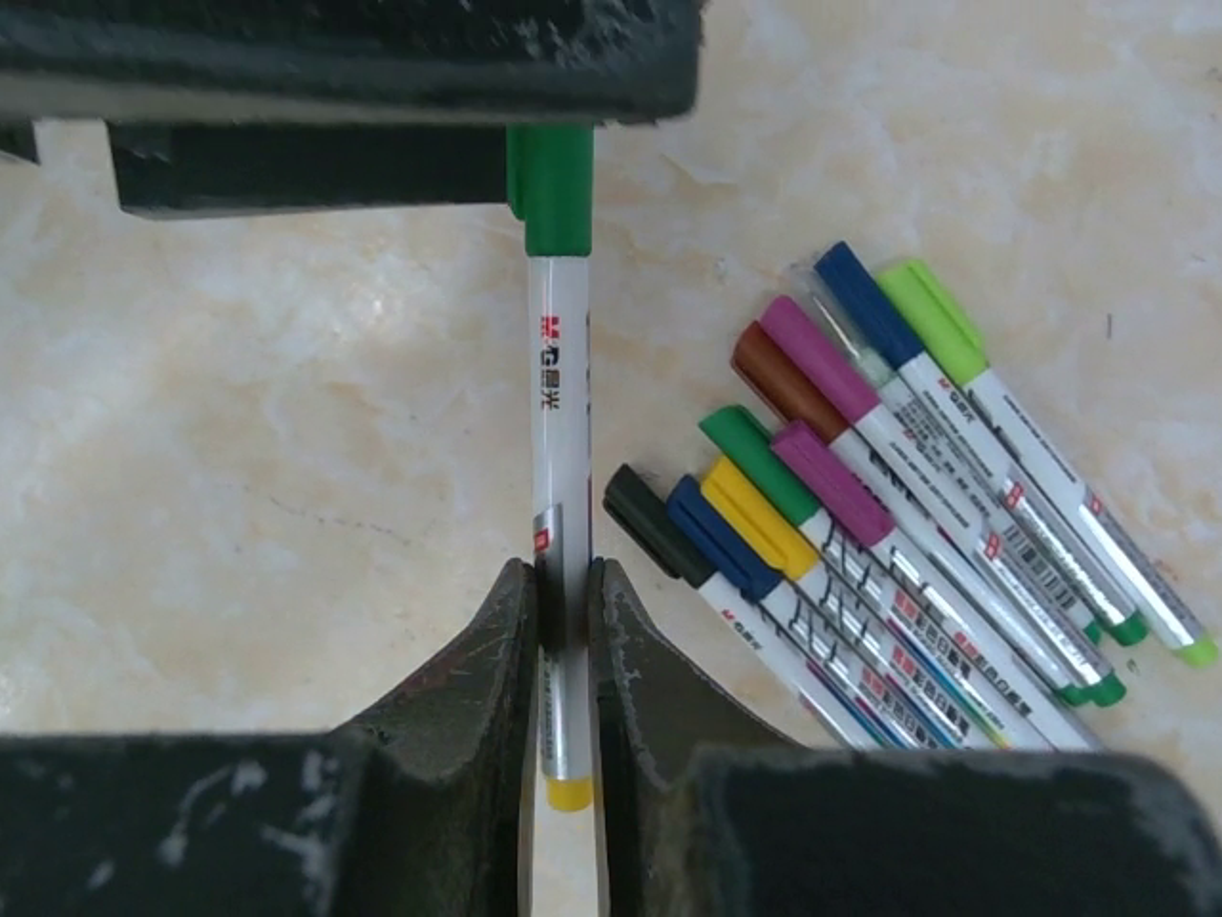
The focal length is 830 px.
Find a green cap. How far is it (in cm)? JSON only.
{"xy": [909, 285], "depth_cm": 23.9}
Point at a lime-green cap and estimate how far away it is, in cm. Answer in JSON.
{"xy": [1201, 654], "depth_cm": 22.5}
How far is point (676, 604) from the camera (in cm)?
24.9
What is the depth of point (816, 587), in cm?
23.5
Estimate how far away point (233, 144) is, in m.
0.146
